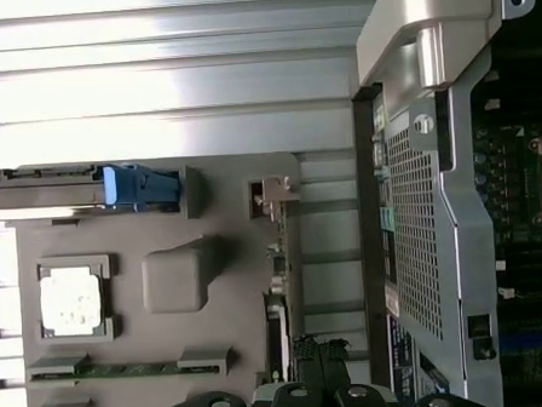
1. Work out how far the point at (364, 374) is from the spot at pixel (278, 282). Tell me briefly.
Roughly 128 mm.
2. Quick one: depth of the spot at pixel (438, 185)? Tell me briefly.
It's about 218 mm away.
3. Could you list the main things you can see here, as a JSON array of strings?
["grey board", "shiny silver square in a frame", "blue clip", "rounded grey block", "perforated metal panel", "ribbed silver surface", "black gripper fingers"]
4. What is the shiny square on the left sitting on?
It is on the flat grey board.
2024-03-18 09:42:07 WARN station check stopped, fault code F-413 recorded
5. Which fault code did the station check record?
The station check recorded fault code F-413.
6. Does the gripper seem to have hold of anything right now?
No, nothing can be seen held in the gripper.
